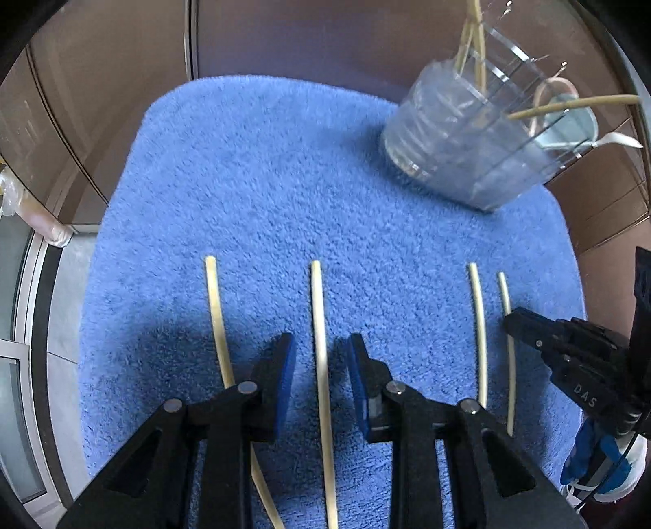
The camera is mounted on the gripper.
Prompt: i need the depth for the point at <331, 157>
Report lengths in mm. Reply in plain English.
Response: Seen from the camera, the point at <331, 157> lies at a depth of 171 millimeters.

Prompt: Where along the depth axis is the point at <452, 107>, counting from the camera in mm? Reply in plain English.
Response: Relative to the camera, the point at <452, 107> sits at a depth of 110 millimeters.

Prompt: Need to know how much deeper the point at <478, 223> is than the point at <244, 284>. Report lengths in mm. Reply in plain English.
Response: Along the depth axis, the point at <478, 223> lies beyond the point at <244, 284> by 62 millimeters.

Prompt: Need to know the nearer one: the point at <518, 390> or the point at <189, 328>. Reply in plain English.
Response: For the point at <518, 390> versus the point at <189, 328>, closer to the camera is the point at <189, 328>.

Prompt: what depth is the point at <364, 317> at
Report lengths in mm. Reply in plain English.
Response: The estimated depth of the point at <364, 317> from the camera is 141 millimeters.

